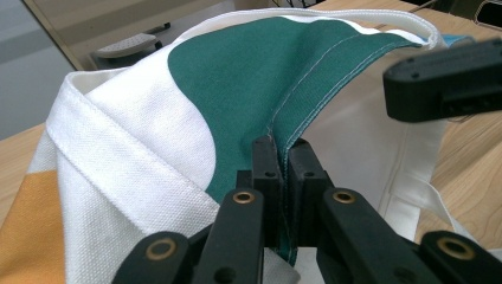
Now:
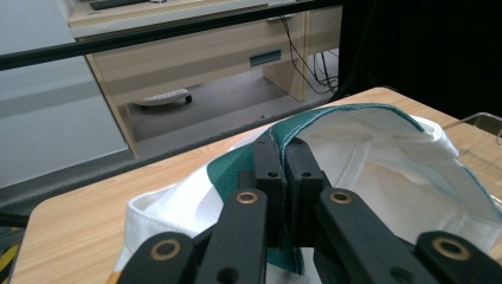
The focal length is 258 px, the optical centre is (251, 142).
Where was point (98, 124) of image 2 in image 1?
[61, 80]
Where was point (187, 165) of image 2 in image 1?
hidden
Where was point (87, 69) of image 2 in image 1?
[28, 15]
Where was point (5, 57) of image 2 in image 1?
out of view
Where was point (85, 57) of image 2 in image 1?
[23, 1]
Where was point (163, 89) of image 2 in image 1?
[125, 33]
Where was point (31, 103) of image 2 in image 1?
out of view
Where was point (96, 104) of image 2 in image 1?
[52, 57]
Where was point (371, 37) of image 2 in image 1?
out of view
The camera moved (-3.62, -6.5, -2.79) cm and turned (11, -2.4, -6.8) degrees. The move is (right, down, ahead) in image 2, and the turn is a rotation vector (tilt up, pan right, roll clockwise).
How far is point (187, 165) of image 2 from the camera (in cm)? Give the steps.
In image 1: hidden, so can't triangulate
Depth ≈ 48.6 cm
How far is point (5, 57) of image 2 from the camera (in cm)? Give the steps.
In image 1: out of view, so can't triangulate
Depth ≈ 80.0 cm
